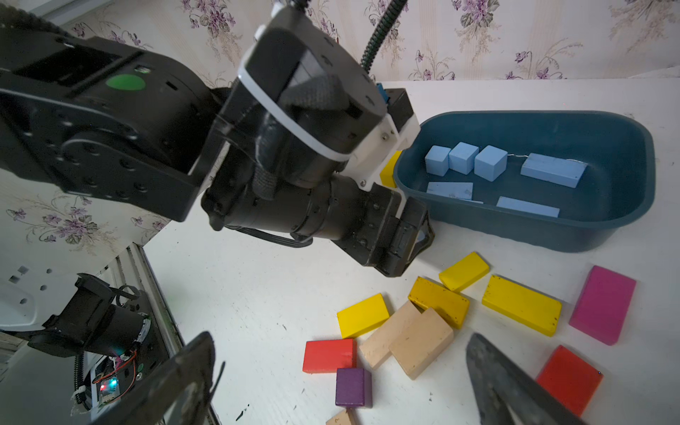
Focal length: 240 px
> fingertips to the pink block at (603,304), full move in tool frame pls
0.235 metres right; 0.079 metres down; 0.097 metres forward.
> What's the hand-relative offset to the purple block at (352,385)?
0.009 metres right; 0.160 metres down; 0.076 metres forward.
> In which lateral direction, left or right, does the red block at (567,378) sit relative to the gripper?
Right.
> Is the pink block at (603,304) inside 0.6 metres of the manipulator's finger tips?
Yes.
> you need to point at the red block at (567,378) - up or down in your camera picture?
Down.
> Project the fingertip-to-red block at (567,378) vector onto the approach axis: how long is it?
About 0.057 metres.
